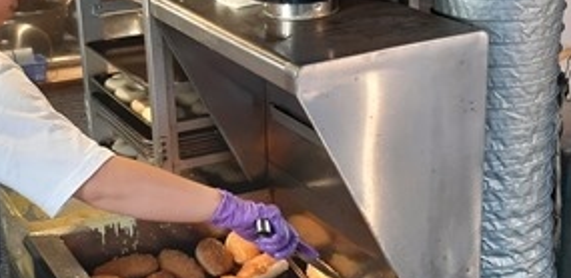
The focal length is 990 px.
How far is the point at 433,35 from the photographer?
1.68 m

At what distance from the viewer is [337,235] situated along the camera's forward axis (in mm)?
1991

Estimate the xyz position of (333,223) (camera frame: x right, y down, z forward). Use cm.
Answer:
(10, 17, 200)

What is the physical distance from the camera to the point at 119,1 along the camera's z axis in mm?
2637

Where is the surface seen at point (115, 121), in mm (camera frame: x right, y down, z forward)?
(-437, -46, 2531)

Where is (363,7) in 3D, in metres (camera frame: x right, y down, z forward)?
(0.15, -0.25, 1.89)

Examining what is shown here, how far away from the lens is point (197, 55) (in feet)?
7.02

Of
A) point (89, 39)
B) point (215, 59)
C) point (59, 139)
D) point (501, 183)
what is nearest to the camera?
point (59, 139)

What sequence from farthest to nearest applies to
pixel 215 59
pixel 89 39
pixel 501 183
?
1. pixel 89 39
2. pixel 215 59
3. pixel 501 183

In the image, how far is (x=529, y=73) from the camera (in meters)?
1.79

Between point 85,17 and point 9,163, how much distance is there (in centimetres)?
116

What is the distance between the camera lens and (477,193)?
1779 millimetres

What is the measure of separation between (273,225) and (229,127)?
56 centimetres

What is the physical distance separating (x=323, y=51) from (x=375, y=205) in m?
0.28

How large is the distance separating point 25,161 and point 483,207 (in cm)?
84

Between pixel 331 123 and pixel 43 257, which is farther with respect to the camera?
pixel 43 257

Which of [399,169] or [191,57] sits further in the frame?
[191,57]

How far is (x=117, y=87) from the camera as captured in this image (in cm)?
256

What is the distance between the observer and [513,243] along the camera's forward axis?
1869mm

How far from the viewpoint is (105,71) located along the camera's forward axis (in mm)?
2689

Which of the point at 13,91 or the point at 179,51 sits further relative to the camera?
the point at 179,51

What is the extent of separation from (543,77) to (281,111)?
602mm

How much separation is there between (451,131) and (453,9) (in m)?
0.25
